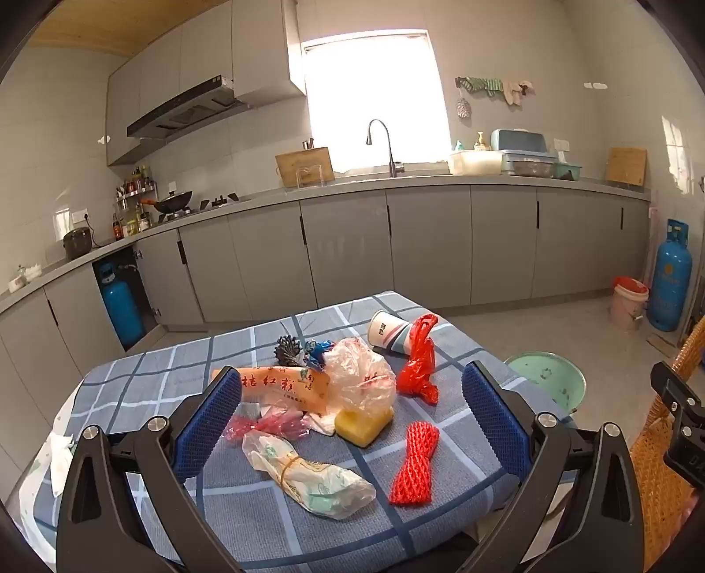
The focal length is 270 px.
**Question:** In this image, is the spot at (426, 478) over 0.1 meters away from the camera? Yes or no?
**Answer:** Yes

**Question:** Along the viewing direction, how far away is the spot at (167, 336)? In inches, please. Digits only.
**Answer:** 66.6

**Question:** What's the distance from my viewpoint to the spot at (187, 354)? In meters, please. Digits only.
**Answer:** 0.534

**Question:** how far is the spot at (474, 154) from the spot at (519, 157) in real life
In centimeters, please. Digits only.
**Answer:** 34.9

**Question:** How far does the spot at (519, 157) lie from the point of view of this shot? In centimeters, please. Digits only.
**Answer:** 118.2

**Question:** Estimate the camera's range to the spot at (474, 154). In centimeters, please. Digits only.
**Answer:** 112.6

